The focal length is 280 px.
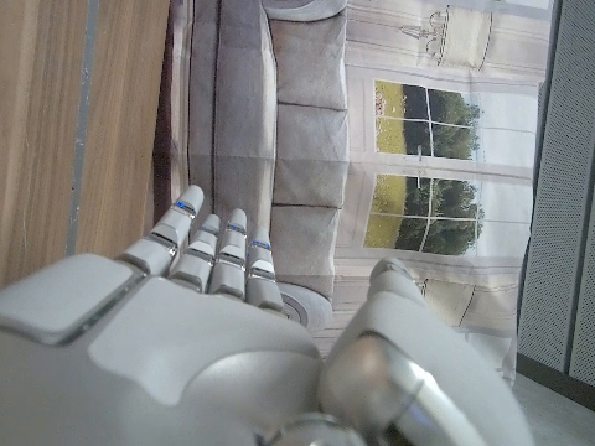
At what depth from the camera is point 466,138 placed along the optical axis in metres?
0.65

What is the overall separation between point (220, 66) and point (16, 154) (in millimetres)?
429

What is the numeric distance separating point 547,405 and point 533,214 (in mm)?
739

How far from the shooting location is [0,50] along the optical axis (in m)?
0.16

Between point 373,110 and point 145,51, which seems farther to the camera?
point 373,110

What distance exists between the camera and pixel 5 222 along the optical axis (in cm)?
17.9

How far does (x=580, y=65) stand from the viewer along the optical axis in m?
1.25

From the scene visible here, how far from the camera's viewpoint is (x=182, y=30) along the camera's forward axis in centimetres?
52.9

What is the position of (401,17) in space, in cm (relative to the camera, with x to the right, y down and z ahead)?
(22.1, -41.0, 62.9)

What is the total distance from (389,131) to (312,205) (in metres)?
0.22

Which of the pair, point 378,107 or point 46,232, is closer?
point 46,232

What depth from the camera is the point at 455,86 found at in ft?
2.19

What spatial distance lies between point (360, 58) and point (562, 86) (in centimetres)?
123.2

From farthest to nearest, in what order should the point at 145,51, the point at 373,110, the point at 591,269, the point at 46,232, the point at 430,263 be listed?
the point at 591,269 > the point at 430,263 > the point at 373,110 > the point at 145,51 > the point at 46,232

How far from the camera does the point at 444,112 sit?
2.119ft

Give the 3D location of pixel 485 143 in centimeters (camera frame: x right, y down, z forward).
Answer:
(41.9, -16.5, 65.9)

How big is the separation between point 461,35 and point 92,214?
80.2 centimetres

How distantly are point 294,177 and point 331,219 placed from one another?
0.12 m

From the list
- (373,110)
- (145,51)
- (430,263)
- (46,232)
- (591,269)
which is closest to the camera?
(46,232)

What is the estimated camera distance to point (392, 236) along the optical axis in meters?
0.62

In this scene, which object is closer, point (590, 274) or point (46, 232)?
point (46, 232)

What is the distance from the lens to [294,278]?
1.967ft

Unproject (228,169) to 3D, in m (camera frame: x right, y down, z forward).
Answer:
(-0.138, -0.098, 0.539)
